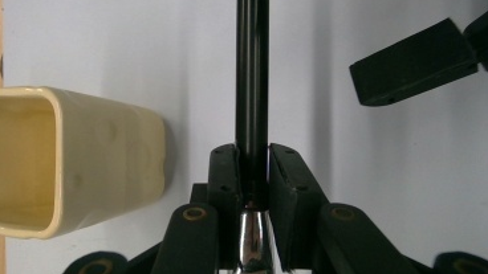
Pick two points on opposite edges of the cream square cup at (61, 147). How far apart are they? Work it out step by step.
True span ≈ 7.5 cm
Endpoints: (61, 90), (61, 233)
Span in the image = 233 − 90 = 143 px
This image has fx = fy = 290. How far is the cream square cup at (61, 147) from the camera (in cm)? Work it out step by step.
Depth = focal length × true span / span in the image = 290 × 7.5 / 143 = 15.2 cm
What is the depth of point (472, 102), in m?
0.18
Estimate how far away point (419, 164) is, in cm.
18.7
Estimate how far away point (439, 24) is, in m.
0.11
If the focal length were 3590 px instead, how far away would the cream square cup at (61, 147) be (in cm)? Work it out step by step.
Depth = focal length × true span / span in the image = 3590 × 7.5 / 143 = 188.3 cm
